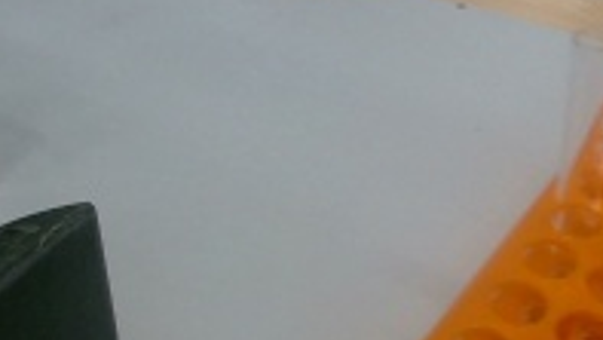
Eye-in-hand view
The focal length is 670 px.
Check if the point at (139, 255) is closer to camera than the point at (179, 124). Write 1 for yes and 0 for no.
1
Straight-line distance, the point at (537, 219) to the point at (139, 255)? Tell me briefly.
approx 177 mm
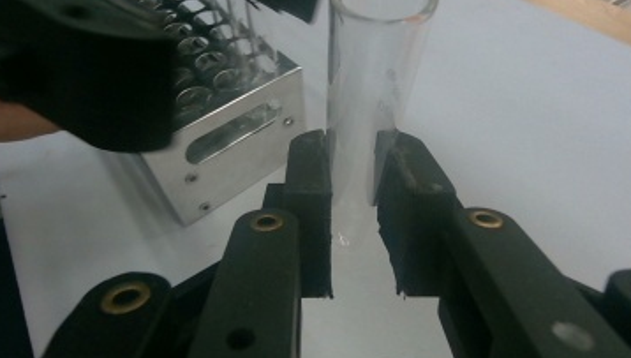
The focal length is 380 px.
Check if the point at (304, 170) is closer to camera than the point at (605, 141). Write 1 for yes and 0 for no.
1
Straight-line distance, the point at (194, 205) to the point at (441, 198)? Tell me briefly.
approx 194 mm
